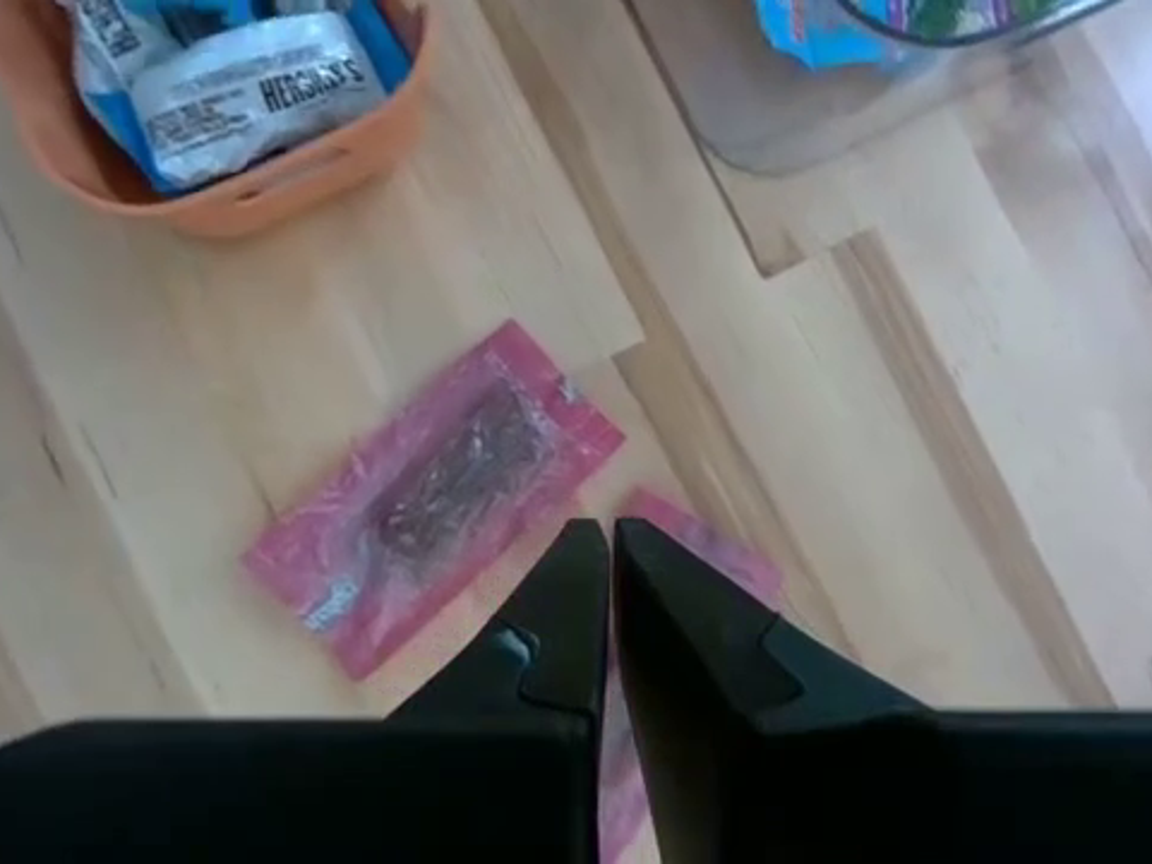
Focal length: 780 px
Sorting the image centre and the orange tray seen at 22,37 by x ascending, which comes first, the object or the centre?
The object
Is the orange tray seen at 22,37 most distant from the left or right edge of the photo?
Right
